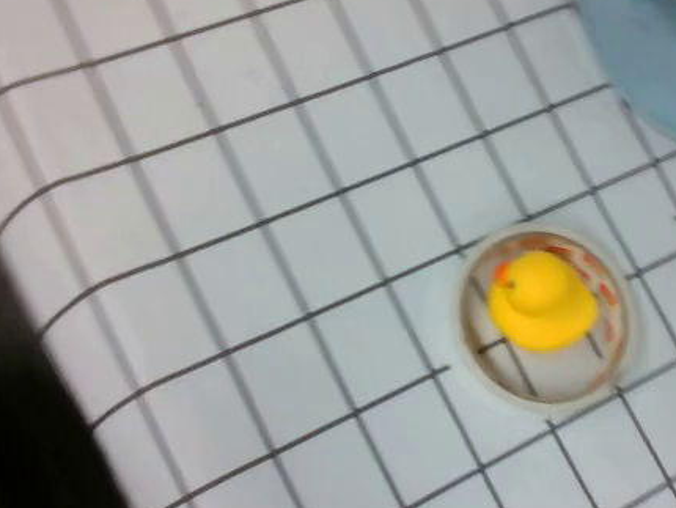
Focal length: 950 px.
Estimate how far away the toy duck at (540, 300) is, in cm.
44.0
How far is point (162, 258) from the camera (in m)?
0.421
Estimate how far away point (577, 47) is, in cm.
50.3
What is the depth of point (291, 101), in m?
0.455
